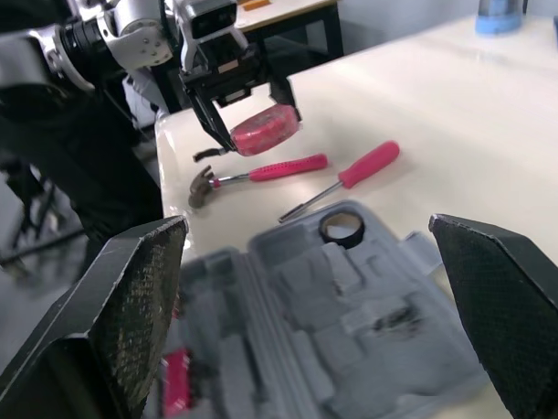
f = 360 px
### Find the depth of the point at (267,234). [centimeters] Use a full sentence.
In this image, the depth of the point at (267,234) is roughly 35.5 centimetres.

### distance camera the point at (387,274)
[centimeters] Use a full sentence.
The distance between the lens and the point at (387,274) is 29.9 centimetres.

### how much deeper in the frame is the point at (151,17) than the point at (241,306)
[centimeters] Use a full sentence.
How much farther the point at (151,17) is than the point at (241,306) from the camera: 4.6 centimetres.

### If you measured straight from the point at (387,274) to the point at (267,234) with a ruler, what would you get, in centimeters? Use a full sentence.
The point at (387,274) and the point at (267,234) sit about 11.9 centimetres from each other.

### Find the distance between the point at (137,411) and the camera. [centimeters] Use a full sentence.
The camera sees the point at (137,411) at a depth of 6.7 centimetres.

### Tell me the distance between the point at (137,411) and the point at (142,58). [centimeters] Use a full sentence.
The point at (142,58) lies at a distance from the point at (137,411) of about 38.7 centimetres.

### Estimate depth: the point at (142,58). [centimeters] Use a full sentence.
Judging by eye, the point at (142,58) is 37.8 centimetres from the camera.

